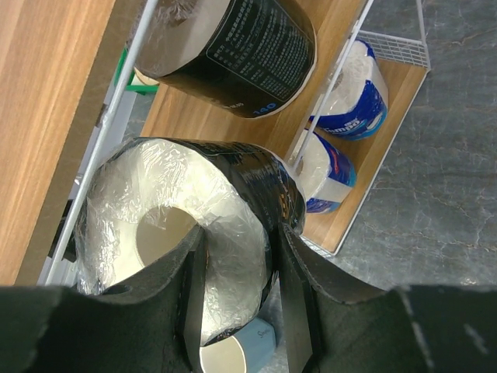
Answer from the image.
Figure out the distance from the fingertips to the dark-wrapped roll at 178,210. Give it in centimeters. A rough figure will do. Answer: 3 centimetres.
